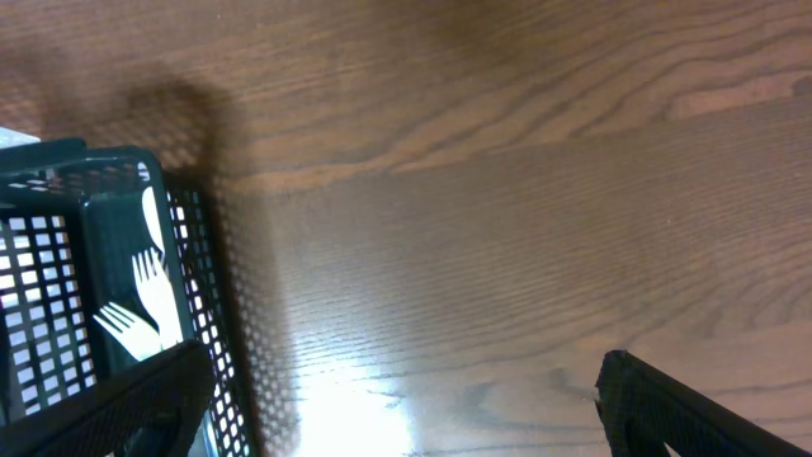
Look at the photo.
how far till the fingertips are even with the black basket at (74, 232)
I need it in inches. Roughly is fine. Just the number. 8
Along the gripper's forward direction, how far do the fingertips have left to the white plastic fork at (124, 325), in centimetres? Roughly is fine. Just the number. 18
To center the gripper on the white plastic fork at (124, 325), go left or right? left
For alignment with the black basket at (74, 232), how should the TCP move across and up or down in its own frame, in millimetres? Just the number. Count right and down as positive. (-253, 63)
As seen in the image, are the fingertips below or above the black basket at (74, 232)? below
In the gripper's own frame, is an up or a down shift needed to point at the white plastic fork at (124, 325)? down
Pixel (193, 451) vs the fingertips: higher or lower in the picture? lower
